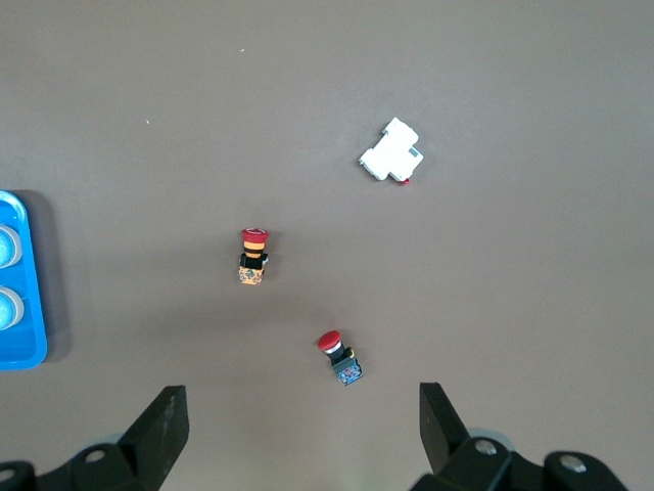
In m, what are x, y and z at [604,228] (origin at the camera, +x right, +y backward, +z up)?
(0.418, -0.596, 0.028)

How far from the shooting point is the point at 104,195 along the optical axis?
0.574m

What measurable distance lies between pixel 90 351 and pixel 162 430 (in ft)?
1.933

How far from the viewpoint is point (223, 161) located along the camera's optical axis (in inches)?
22.43

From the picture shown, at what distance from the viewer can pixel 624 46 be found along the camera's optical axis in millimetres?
554

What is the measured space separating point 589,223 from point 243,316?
0.544 metres

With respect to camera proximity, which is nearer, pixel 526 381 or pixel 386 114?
pixel 386 114

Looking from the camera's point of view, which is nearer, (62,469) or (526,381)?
(62,469)

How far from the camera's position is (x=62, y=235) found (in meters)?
0.582

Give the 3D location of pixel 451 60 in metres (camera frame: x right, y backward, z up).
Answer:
(0.172, -0.553, 0.262)

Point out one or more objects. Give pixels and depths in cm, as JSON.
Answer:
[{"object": "tray", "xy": [26, 298], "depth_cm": 59.3}]

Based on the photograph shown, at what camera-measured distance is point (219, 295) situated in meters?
0.601

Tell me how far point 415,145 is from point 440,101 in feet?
0.232

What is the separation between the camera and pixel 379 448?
649 mm

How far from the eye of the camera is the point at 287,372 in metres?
0.624

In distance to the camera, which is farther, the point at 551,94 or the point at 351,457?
the point at 351,457

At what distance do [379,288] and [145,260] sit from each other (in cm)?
35.5

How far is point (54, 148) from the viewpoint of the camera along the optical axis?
0.562 metres
